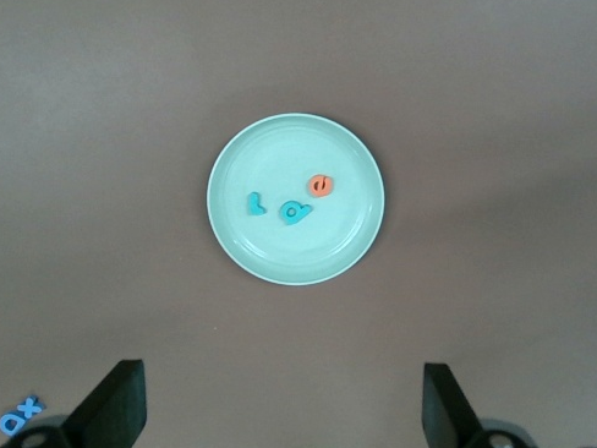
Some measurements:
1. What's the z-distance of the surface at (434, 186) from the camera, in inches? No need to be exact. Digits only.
22
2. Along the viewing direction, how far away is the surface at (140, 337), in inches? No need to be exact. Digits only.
24
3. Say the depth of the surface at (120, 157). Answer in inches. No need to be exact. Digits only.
22
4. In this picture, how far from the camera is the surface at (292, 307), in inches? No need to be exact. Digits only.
23
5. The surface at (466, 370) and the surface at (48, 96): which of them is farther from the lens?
surface at (466, 370)
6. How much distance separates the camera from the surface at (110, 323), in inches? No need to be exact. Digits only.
24
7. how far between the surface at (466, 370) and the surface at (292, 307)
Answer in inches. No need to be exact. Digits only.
10
